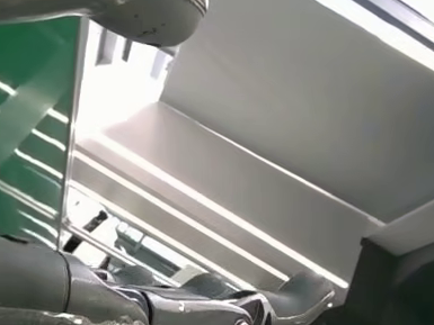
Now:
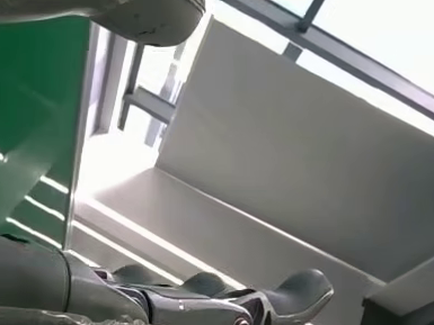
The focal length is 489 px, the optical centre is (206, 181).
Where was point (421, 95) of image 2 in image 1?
out of view
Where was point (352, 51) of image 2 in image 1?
out of view
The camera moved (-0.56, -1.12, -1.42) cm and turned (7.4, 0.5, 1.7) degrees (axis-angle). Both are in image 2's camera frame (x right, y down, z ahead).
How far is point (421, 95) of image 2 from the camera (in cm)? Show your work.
Same point in image 1: out of view, so can't triangulate
Depth ≈ 310.3 cm
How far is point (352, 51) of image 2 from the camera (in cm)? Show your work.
Same point in image 1: out of view, so can't triangulate
Depth ≈ 308.9 cm
